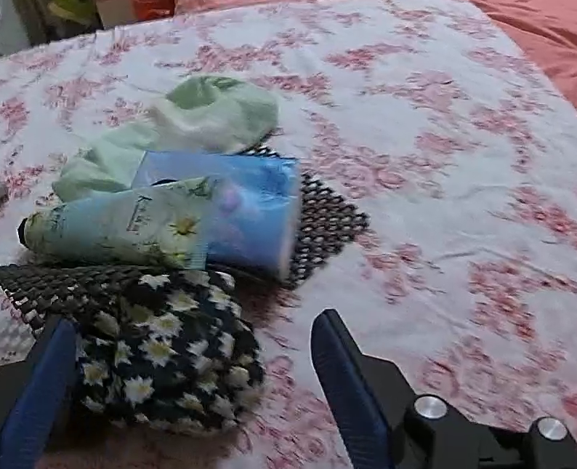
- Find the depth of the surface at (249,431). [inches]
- Close to 5.9 in.
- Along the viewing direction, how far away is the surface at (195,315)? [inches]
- Its depth is about 5.4 in.
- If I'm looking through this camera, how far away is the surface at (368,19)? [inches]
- I'd estimate 13.5 in.
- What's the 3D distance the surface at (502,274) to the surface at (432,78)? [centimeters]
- roughly 15.5 cm
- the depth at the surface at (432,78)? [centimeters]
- Roughly 28.3 cm.
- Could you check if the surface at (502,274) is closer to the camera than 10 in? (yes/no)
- Yes.
